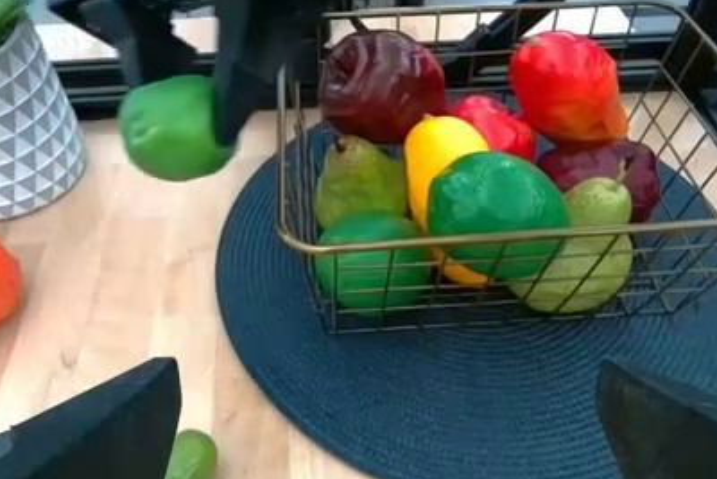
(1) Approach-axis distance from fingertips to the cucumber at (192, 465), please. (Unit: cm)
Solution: 16.1 centimeters.
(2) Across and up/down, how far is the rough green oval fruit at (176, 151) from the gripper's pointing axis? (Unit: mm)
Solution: Left 82 millimeters / up 25 millimeters.
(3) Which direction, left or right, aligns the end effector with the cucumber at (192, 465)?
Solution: Left.
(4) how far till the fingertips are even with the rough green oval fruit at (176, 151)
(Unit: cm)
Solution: 17.0 centimeters.
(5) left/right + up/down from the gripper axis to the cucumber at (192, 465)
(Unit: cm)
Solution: Left 8.6 centimeters / down 13.7 centimeters.
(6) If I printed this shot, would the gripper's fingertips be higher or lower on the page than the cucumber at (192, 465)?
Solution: Higher.
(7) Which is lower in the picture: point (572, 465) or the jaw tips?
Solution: Point (572, 465).
